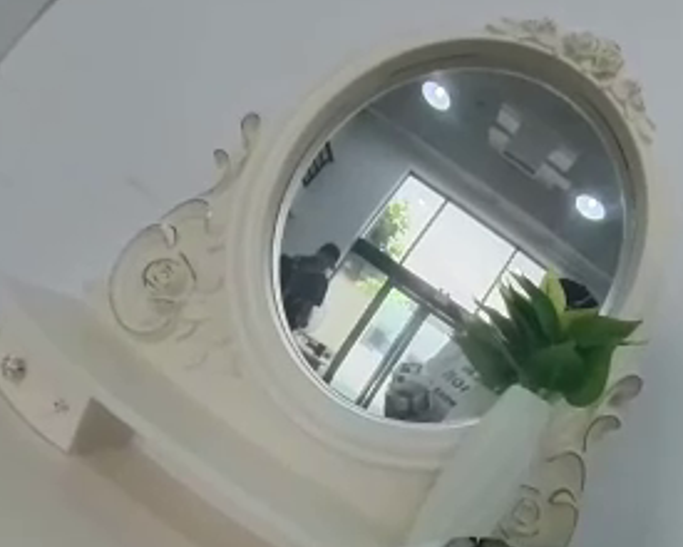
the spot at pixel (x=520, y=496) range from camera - 0.333 m
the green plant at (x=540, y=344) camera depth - 0.293 m
